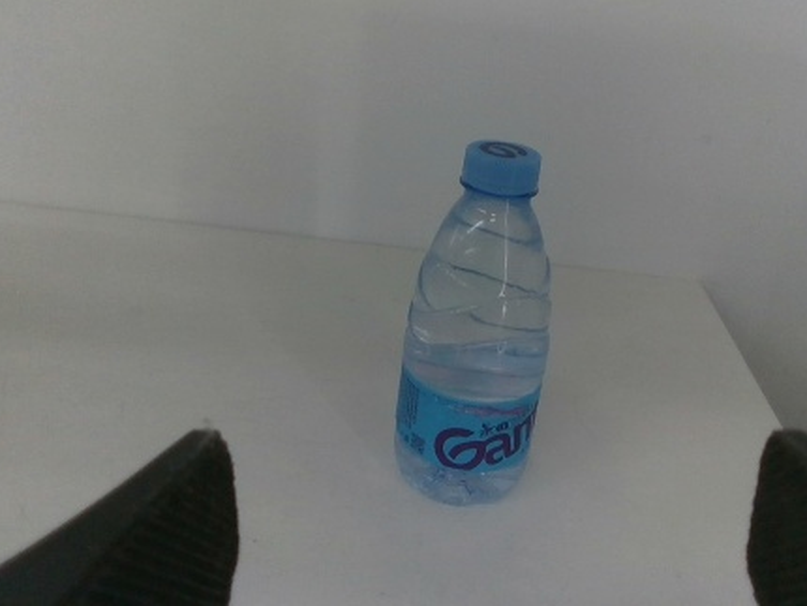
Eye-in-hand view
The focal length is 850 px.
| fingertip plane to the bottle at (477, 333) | 0.22 metres |
